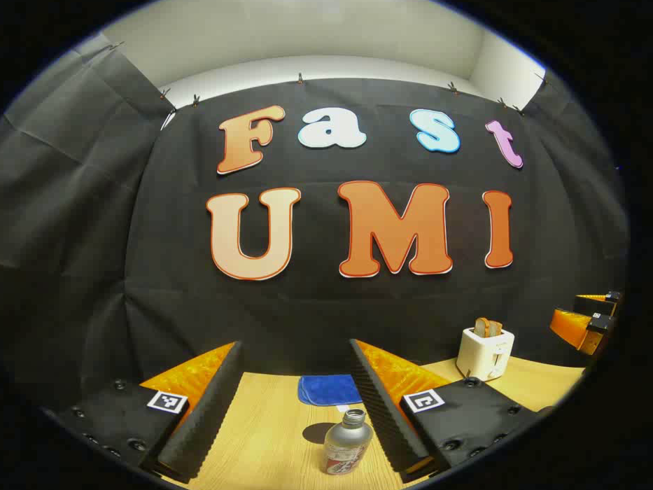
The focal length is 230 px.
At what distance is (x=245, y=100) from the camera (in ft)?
2.457

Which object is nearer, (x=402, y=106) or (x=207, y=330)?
(x=207, y=330)

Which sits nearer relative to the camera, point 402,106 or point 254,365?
point 254,365

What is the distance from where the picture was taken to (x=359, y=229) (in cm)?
59.6

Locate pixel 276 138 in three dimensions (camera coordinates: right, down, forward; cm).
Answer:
(-16.2, -42.4, 69.1)

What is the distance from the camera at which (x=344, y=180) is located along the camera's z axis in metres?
0.637

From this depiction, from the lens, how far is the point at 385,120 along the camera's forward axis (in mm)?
699

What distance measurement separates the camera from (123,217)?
1.807 feet

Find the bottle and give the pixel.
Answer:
(348, 442)

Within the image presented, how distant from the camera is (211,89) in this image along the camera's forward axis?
0.833 m

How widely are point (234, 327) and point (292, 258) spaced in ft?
0.931

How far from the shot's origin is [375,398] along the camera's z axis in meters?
0.081

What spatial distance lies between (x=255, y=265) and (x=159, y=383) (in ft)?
1.749

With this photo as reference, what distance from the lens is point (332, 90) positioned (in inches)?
29.67

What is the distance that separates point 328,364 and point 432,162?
0.794 m

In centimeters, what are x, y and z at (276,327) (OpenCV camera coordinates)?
(-13.2, 25.8, 56.5)

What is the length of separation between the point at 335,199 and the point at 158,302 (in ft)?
2.179
